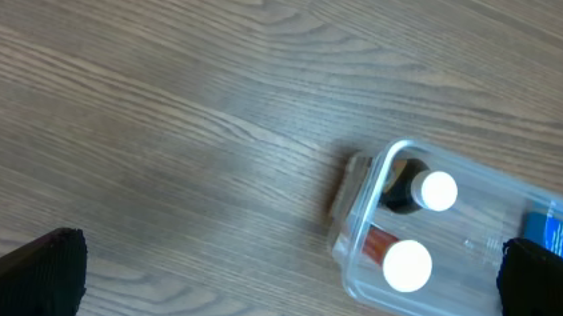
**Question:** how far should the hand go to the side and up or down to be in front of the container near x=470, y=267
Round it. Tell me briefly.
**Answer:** Roughly 0.19 m to the right and 0.28 m down.

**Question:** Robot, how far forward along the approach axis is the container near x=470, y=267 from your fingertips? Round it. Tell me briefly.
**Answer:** Roughly 0.26 m.

